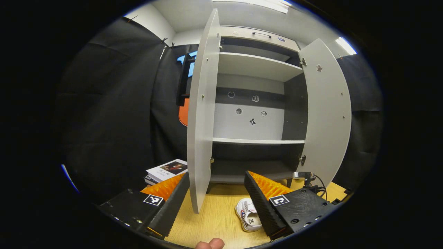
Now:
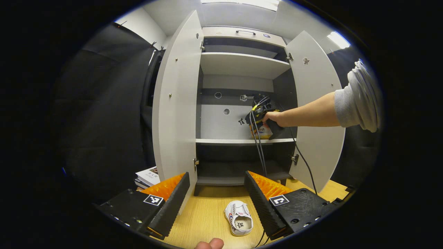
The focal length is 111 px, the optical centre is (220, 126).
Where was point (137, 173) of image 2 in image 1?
[147, 171]
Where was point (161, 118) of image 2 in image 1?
[196, 118]
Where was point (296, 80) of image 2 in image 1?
[307, 85]
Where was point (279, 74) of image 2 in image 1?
[291, 77]
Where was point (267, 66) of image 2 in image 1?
[280, 70]
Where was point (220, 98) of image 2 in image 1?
[233, 97]
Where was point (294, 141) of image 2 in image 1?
[303, 143]
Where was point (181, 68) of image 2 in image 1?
[208, 69]
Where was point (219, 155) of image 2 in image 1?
[230, 153]
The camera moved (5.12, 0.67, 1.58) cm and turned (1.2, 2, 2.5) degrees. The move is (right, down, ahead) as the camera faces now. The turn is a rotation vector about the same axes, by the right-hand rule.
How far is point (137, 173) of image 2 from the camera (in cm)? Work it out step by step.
Match in image 1: (147, 171)
Lens distortion: too large to triangulate
Depth by eye ≈ 38.3 cm
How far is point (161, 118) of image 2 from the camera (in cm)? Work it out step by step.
Match in image 1: (196, 118)
Lens distortion: too large to triangulate
Depth by eye ≈ 16.5 cm
